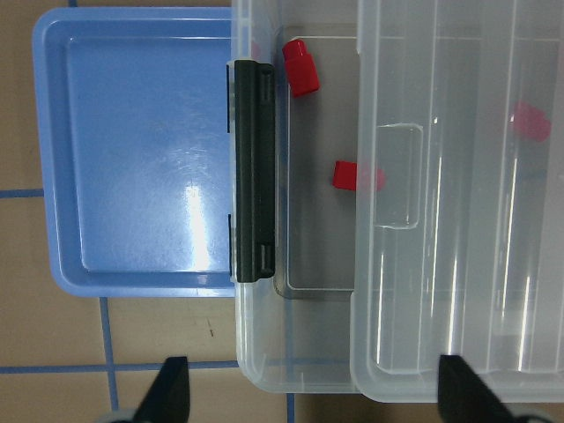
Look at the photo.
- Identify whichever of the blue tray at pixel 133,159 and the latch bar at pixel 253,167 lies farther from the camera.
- the blue tray
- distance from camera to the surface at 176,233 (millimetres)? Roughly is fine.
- 511 millimeters
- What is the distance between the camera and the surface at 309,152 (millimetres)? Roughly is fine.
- 495 millimeters
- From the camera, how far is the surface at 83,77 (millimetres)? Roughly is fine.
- 483 millimeters
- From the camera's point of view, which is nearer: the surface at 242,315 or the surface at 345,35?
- the surface at 242,315
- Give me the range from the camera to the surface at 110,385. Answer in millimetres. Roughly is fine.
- 546 millimeters
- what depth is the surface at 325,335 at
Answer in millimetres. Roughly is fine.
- 532 millimeters
